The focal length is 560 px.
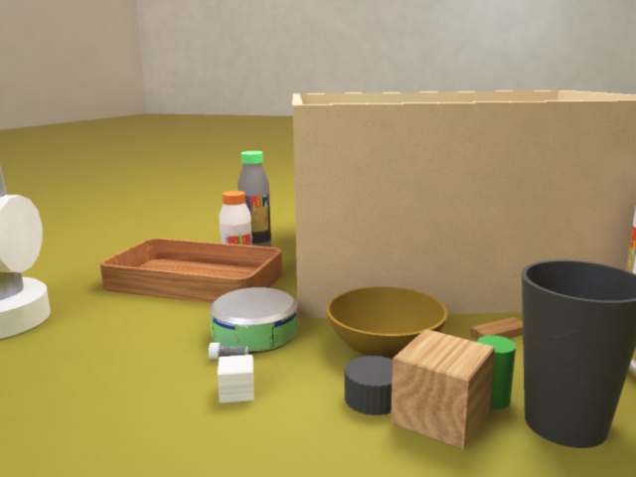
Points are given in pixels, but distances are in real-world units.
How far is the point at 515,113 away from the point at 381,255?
190mm

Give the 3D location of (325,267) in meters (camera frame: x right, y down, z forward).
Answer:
(0.008, 0.030, 0.575)

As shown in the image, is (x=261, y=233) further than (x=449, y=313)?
Yes

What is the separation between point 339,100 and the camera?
811 millimetres

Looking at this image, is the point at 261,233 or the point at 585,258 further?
the point at 261,233

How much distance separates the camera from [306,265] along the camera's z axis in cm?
57.3

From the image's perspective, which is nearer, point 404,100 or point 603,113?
point 603,113

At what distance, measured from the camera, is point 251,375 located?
43.4 cm

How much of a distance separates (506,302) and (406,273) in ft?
0.373

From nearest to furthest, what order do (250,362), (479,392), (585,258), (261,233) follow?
(479,392) < (250,362) < (585,258) < (261,233)

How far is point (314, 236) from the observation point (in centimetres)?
56.4

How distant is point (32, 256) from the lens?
57.5 centimetres

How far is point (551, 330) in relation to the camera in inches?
14.26

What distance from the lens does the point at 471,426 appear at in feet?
1.275

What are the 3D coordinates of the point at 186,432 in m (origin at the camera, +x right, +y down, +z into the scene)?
(-0.095, 0.141, 0.404)

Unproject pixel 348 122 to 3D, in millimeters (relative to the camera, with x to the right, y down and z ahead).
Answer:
(29, -111, 534)

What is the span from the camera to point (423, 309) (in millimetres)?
546

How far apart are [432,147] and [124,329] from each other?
1.180 feet

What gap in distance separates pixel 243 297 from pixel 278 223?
42.0cm

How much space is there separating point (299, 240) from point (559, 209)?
267 mm

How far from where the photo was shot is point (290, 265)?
29.58 inches

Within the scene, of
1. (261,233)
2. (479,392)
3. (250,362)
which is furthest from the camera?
(261,233)

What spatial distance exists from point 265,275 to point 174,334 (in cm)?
14.1
